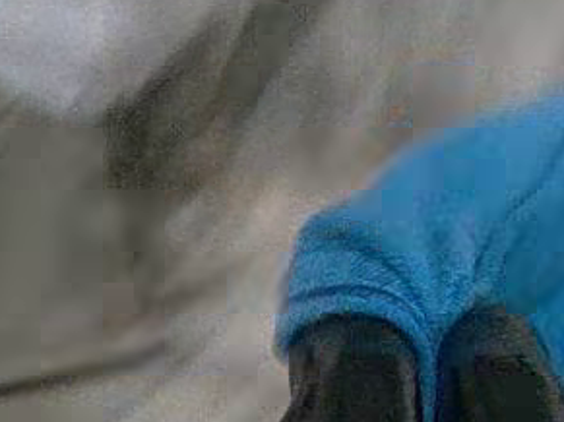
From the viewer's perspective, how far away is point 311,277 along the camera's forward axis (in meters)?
0.090

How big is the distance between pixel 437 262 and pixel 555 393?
0.030 m

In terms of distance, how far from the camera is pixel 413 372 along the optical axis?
75 mm

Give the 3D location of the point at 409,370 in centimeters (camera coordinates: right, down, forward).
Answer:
(1.2, 1.6, 7.5)

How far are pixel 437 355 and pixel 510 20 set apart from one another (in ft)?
2.753

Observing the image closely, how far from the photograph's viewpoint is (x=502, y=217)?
0.106 metres

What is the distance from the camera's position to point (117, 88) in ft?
2.617

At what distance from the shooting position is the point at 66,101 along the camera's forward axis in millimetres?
766

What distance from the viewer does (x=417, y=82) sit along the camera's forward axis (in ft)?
2.997

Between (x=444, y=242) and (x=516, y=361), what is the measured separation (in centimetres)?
3.1

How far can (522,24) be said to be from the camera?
0.849m

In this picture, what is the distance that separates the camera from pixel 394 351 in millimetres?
76

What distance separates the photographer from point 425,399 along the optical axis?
78mm

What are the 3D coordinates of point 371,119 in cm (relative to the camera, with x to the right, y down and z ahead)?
(10.7, -10.8, 94.7)

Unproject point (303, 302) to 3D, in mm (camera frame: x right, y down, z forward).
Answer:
(2, 10, 88)
